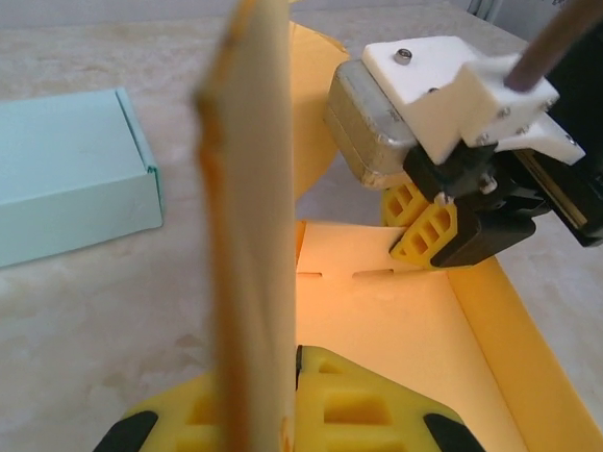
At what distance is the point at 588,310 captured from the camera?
254 mm

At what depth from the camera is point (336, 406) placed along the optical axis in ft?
0.236

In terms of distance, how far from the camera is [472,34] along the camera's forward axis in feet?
1.958

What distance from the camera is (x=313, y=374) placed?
0.255 ft

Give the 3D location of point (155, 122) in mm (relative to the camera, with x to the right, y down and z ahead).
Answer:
(-120, -85, 332)

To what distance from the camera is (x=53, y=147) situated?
0.227m

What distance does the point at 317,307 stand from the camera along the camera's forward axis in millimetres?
227

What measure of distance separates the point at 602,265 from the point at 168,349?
0.939 feet

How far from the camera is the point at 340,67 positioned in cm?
13.9

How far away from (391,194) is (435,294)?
2.71 inches

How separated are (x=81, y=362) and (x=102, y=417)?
2.9 centimetres

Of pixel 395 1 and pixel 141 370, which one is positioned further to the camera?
pixel 395 1

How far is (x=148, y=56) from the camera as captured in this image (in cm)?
41.3

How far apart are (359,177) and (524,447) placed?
0.495 ft

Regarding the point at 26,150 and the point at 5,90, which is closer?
the point at 26,150

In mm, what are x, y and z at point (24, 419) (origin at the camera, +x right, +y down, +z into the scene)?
(-116, 81, 167)

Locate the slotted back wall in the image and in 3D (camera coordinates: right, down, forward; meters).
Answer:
(377, 265), at (0.044, 0.023, 0.242)

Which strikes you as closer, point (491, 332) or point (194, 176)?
point (491, 332)
